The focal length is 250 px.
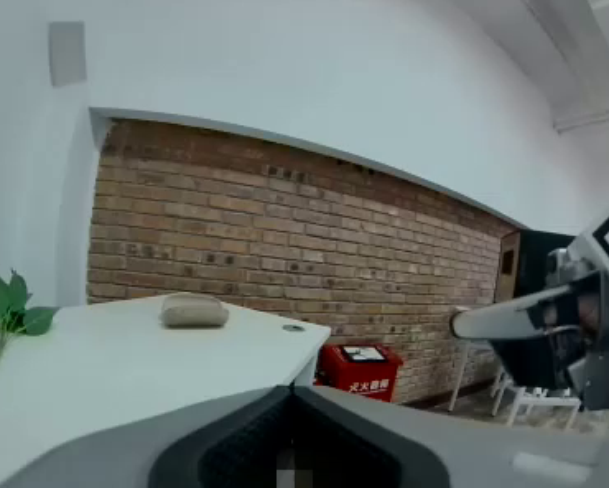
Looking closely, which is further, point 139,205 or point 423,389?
point 423,389

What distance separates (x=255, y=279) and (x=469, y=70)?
202.0 cm

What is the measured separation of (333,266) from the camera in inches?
46.88

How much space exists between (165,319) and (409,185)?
136.1 cm

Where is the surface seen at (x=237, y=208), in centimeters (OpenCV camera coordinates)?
(-28.0, -15.3, 102.6)

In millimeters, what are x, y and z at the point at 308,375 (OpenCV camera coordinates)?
(15, 382, 667)

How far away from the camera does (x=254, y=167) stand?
1.053 metres

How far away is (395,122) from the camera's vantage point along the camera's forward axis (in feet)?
3.778

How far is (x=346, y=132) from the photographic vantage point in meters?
1.048

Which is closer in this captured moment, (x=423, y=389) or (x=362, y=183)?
(x=362, y=183)

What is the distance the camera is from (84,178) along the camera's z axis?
739 millimetres

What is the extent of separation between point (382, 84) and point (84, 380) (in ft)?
4.927

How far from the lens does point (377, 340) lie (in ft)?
4.271

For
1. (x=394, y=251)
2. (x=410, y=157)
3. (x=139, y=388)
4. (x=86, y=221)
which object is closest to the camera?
(x=139, y=388)

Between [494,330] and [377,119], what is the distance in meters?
1.174

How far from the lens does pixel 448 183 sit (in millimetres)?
1301

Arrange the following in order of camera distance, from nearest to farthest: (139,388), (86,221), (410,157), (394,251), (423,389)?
1. (139,388)
2. (86,221)
3. (410,157)
4. (394,251)
5. (423,389)

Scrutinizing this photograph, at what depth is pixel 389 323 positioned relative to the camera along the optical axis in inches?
52.35

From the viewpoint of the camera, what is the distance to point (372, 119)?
1100 millimetres

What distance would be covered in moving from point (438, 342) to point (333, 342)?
844mm

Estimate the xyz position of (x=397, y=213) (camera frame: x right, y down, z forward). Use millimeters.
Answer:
(514, -173, 1342)

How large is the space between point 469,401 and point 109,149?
2.837m
